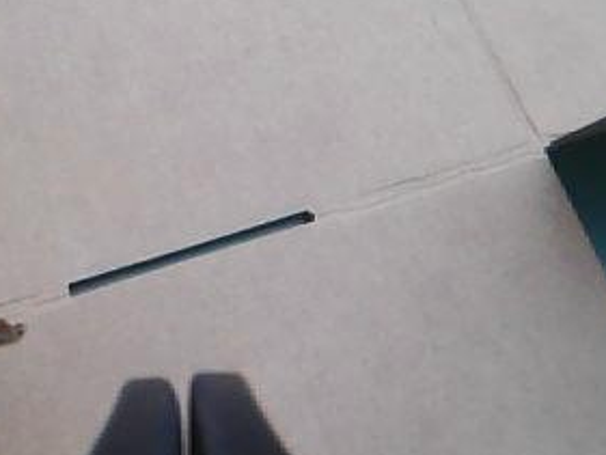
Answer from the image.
From this vantage point, how far off is point (x=115, y=80)? Tell me briefly.
Somewhere near 9.7 inches.

From this vantage point, how far off is point (x=277, y=445)? Tell me briefly.
Somewhere near 3.9 inches.

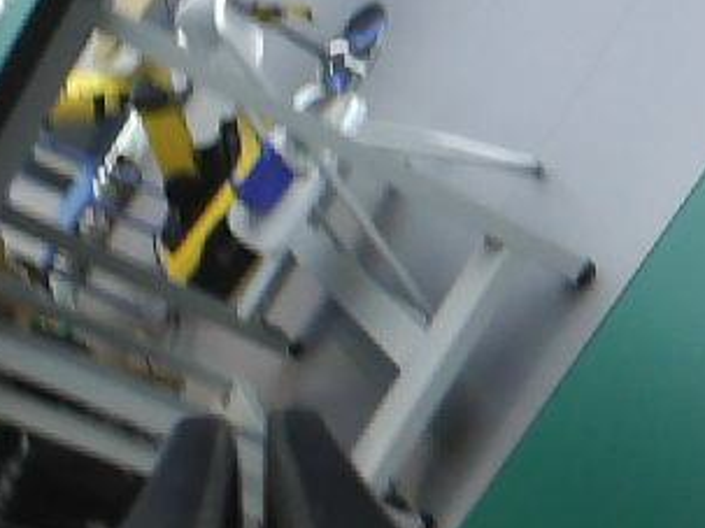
From this vantage point, how far off is point (x=8, y=384)? Tell me briefly.
Somewhere near 74.7 inches.

From this vantage point, how far off is point (x=201, y=466)? Tell me briefly.
Somewhere near 4.1 inches.

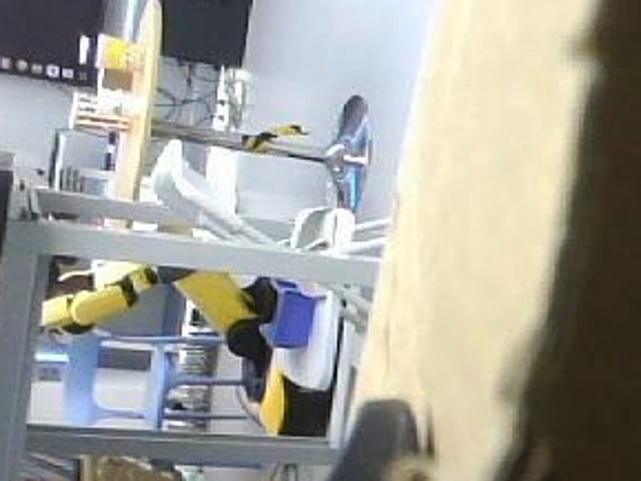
From this vantage point, how far off is point (x=43, y=60)? Tell me briefly.
Somewhere near 222.5 inches.

From this vantage point, how far off is point (x=207, y=287)? Tell me briefly.
Somewhere near 140.2 inches.

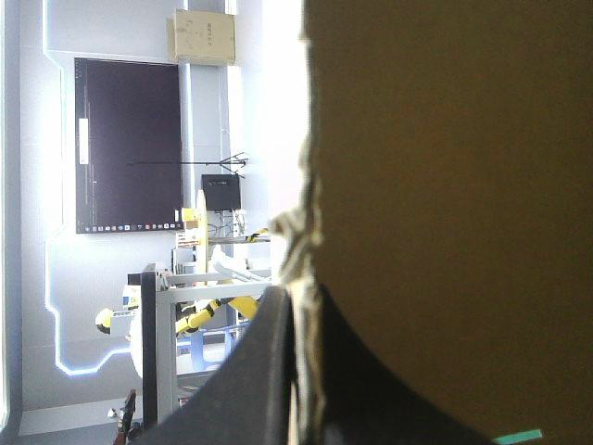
From this vantage point, how far off is point (x=37, y=374)? Tell me briefly.
Somewhere near 209.6 inches.

From this vantage point, how far off is point (x=212, y=160)? Tell me briefly.
Somewhere near 231.1 inches.

